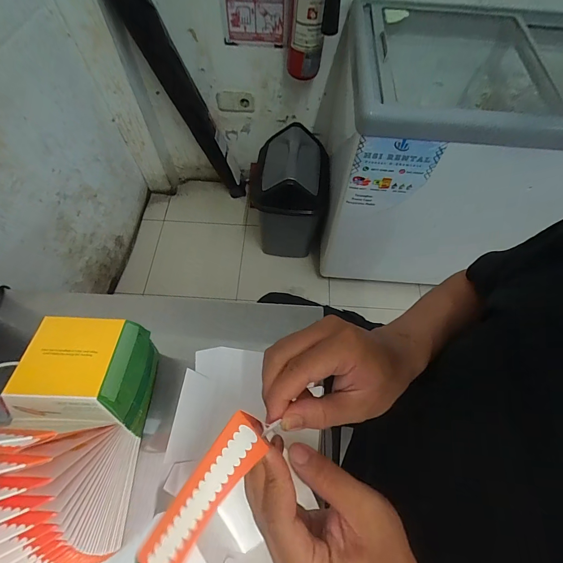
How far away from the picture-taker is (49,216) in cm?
99.3

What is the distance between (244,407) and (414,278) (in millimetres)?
1089

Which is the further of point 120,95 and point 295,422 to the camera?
point 120,95

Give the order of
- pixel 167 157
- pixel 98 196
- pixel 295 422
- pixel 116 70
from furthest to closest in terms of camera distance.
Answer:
1. pixel 167 157
2. pixel 98 196
3. pixel 116 70
4. pixel 295 422

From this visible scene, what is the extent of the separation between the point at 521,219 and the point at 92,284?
1484mm

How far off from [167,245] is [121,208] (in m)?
0.234

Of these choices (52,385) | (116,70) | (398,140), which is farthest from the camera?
(116,70)

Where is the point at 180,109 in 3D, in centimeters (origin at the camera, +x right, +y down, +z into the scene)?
(-37.5, -63.9, 120.6)

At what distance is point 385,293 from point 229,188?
3.039 feet

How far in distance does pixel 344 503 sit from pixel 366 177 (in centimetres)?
82.9

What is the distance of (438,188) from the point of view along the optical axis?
0.925 meters

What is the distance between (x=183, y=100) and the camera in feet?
3.830

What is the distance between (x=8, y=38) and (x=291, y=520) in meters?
1.148

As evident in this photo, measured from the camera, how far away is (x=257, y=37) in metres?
1.027

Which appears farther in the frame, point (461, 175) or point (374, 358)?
point (461, 175)

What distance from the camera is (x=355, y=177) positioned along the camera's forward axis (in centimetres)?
90.6

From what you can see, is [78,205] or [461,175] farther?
[78,205]

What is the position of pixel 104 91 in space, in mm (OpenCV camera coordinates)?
(-612, -657, 1122)

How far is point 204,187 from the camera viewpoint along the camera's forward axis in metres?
1.708

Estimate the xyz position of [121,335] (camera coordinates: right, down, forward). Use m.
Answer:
(-0.175, 0.059, 0.356)

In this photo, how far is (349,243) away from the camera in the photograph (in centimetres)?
116.0

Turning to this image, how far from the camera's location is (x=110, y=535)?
1.113ft

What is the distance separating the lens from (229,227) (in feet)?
5.118
